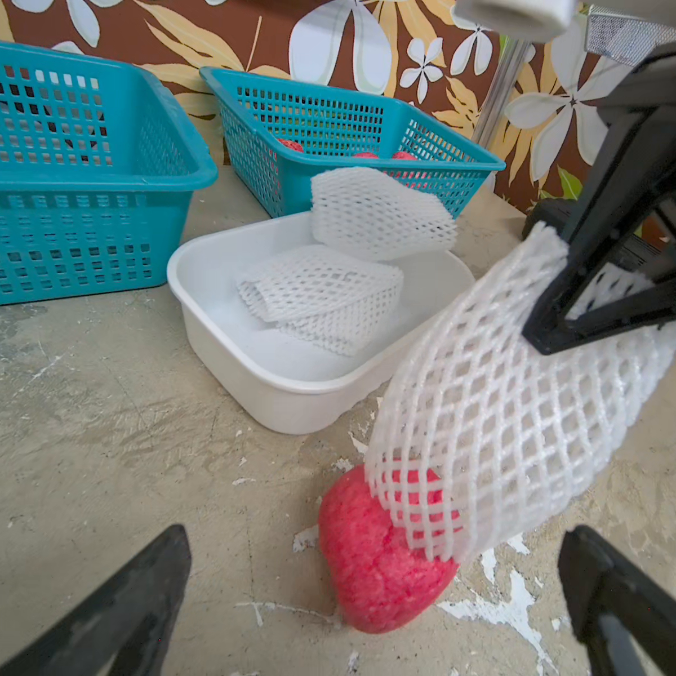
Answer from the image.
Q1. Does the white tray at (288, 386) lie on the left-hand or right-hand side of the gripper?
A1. Left.

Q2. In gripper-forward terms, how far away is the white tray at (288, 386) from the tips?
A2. Roughly 11.3 cm.

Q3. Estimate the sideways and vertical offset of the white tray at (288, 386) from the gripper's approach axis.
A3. Left by 4.9 cm and down by 3.1 cm.

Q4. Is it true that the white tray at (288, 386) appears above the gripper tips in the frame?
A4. Yes.

